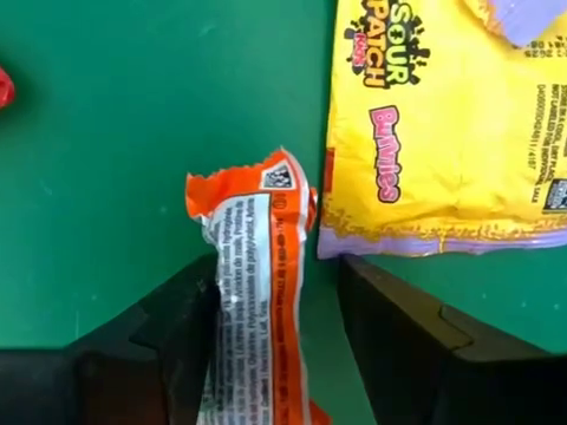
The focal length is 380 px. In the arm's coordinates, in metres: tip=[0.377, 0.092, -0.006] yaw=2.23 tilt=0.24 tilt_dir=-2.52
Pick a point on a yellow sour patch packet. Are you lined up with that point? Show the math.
Yellow sour patch packet: at (444, 131)
Going straight down, the gripper lands at: (275, 275)
Offset right in the image ~ 0.041 m
Offset up in the image ~ 0.040 m
Image right, in the arm's axes = (cos(yaw), sin(yaw)) = (cos(2.23), sin(2.23)) = (-0.612, 0.790)
Image up, in the arm's axes = (-sin(yaw), cos(yaw)) = (-0.790, -0.612)
Move = offset right * image right + offset up * image up = 0.041 * (-0.612, 0.790) + 0.040 * (-0.790, -0.612) = (-0.057, 0.008) m
Goal = tip + move = (0.377, 0.092) + (-0.057, 0.008) = (0.320, 0.100) m
Length of the move = sqrt((-0.057)**2 + 0.008**2) = 0.058 m
Lined up (within 0.02 m)? 0.058 >= 0.02, so no
